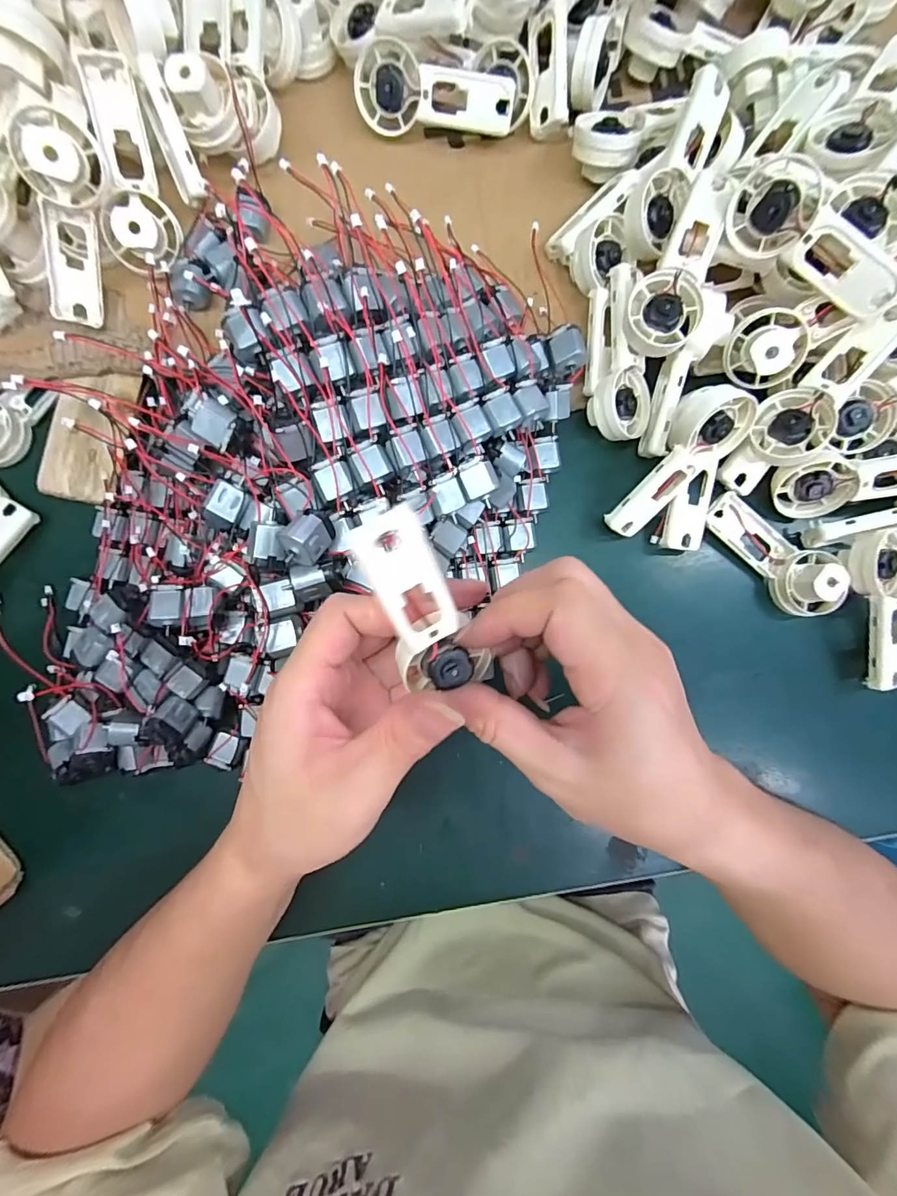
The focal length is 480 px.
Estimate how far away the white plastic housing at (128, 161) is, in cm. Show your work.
Edge pixels: (84, 48), (154, 269)
True size: about 12.7 cm
Size in the image = sqrt((154 - 84)^2 + (269 - 48)^2) = 232 px
Distance = focal length * true size / size in the image = 480 * 12.7 / 232 = 26.3 cm
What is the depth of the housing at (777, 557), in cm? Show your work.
Edge pixels: (706, 516), (844, 602)
True size: about 9.8 cm
Size in the image = sqrt((844 - 706)^2 + (602 - 516)^2) = 163 px
Distance = focal length * true size / size in the image = 480 * 9.8 / 163 = 28.9 cm
